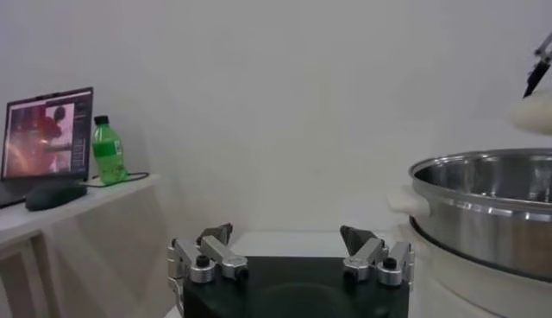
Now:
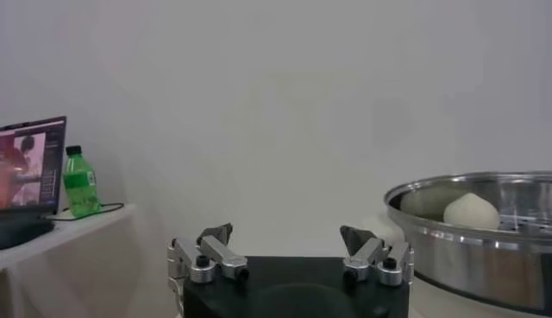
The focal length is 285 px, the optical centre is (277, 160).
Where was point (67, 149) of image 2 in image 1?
[95, 118]
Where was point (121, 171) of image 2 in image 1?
[145, 142]
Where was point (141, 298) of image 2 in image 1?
[164, 263]
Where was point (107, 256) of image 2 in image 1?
[132, 223]
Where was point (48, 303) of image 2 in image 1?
[81, 264]
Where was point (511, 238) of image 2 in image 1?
[544, 209]
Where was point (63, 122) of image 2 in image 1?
[90, 93]
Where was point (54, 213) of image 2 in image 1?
[85, 179]
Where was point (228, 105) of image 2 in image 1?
[250, 78]
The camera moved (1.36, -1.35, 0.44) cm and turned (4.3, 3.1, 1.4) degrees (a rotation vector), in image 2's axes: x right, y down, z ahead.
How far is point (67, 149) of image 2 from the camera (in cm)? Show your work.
Same point in image 1: (95, 118)
Lens distortion: small
Without the rotation = (95, 118) rotated by (-4.3, -3.1, -1.4) degrees = (73, 143)
Disparity in x = 73 - 67 = 6 px, too small to triangulate
Estimated depth ~ 66.3 cm
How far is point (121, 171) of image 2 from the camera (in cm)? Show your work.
Same point in image 1: (145, 142)
Lens distortion: small
Without the rotation = (145, 142) rotated by (-4.3, -3.1, -1.4) degrees = (126, 167)
Disparity in x = 126 - 121 = 5 px, too small to triangulate
Estimated depth ~ 86.7 cm
